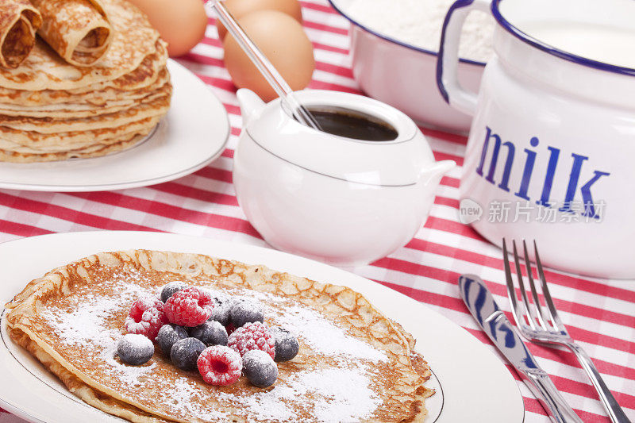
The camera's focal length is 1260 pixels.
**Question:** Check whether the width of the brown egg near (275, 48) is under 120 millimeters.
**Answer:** yes

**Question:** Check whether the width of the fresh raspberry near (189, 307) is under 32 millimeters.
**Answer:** yes

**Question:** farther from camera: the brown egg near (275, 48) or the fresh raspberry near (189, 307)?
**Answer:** brown egg

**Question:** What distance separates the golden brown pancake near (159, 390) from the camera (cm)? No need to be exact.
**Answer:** 47

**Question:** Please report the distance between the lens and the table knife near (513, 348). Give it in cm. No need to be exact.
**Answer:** 55

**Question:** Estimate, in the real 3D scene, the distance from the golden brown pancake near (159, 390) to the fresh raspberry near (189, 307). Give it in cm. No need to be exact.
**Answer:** 4

